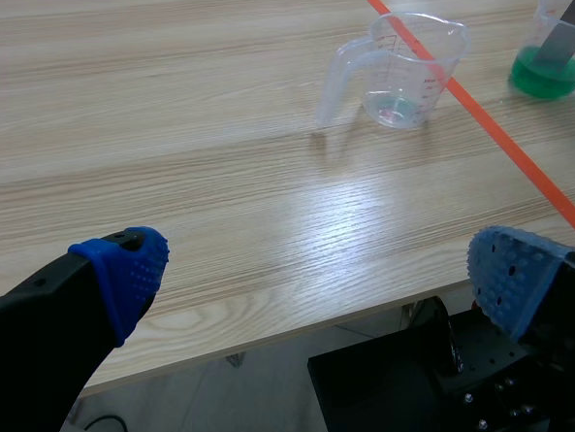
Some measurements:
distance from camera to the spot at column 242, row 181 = 0.35 meters.
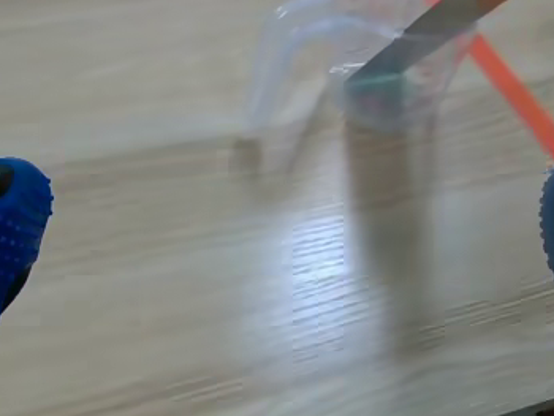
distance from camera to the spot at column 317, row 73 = 0.42 meters.
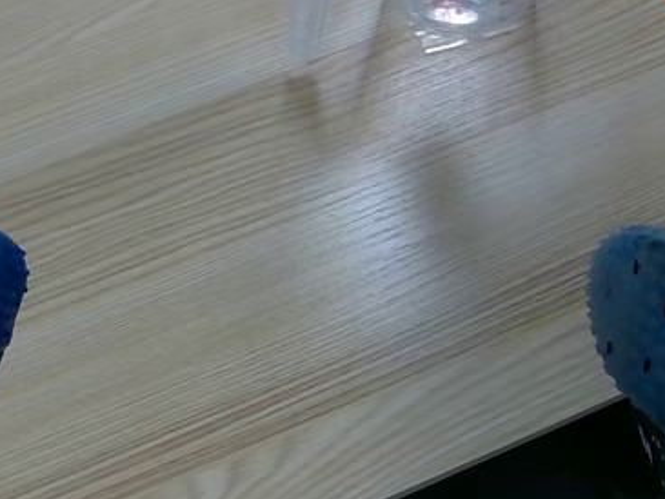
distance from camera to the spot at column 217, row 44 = 0.36 meters.
